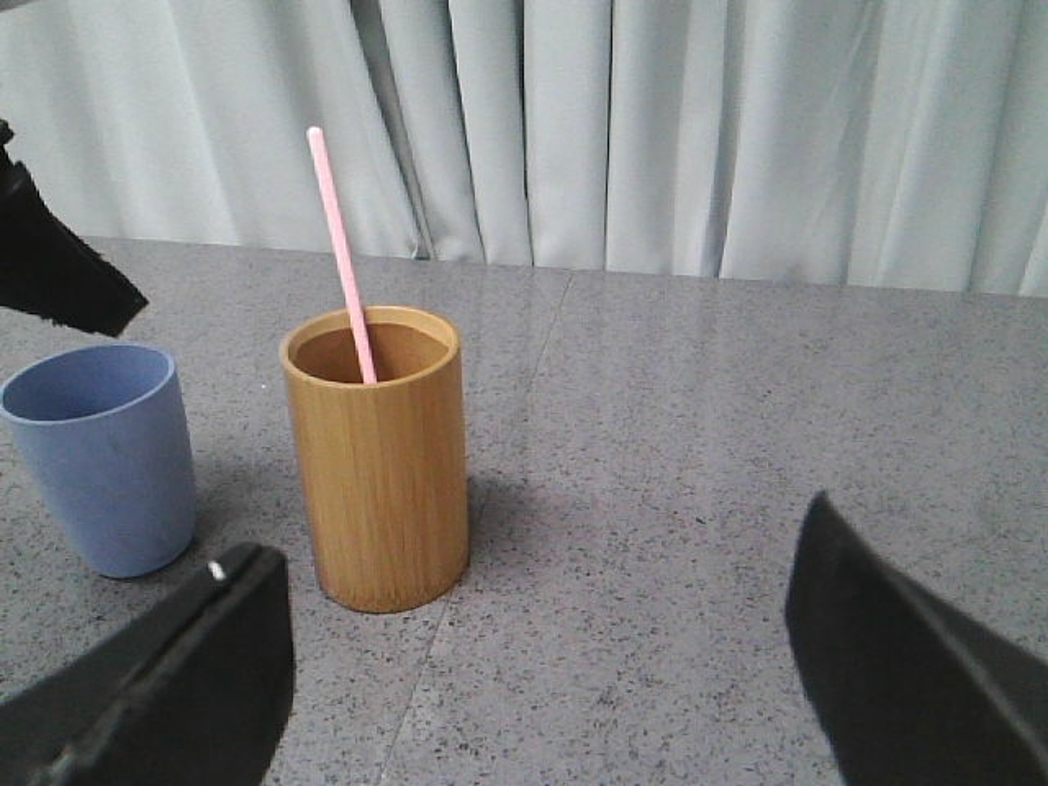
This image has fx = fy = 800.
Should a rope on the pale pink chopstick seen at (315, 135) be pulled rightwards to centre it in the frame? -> yes
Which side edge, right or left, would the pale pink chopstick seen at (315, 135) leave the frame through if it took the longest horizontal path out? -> right
